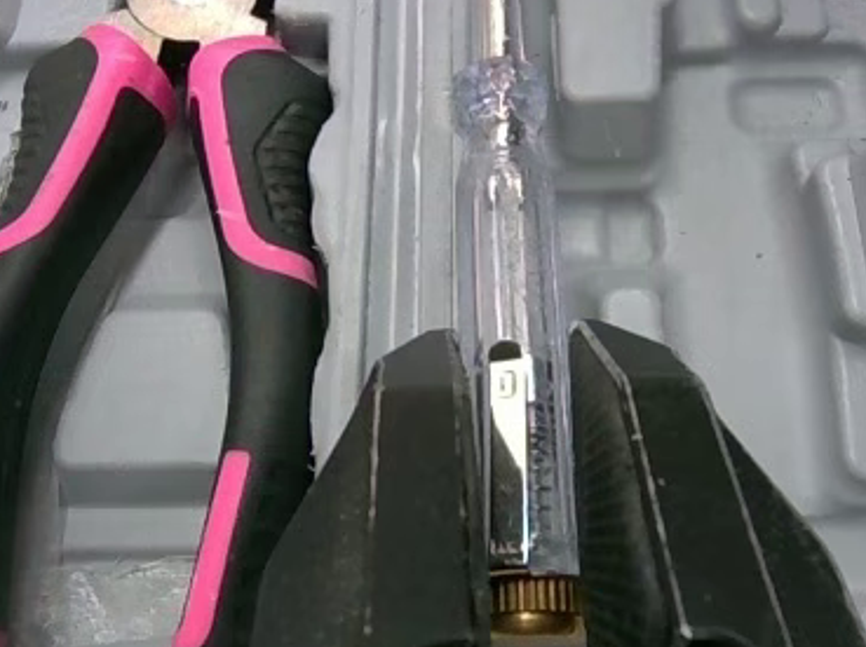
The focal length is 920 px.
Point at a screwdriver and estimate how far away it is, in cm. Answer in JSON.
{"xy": [503, 195], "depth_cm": 12.3}
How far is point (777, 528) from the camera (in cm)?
6.7
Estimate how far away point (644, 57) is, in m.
0.146
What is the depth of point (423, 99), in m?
0.143
